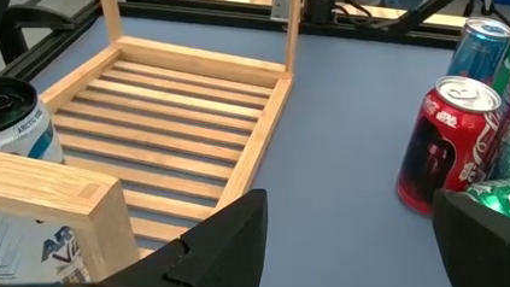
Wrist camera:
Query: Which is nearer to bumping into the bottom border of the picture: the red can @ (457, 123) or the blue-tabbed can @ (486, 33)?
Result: The red can
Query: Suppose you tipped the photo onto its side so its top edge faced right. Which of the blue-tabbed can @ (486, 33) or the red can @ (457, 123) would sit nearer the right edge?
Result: The blue-tabbed can
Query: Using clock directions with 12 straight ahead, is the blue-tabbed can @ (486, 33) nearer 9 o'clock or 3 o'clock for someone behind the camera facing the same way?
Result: 3 o'clock
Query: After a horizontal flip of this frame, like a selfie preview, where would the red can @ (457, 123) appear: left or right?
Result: Left
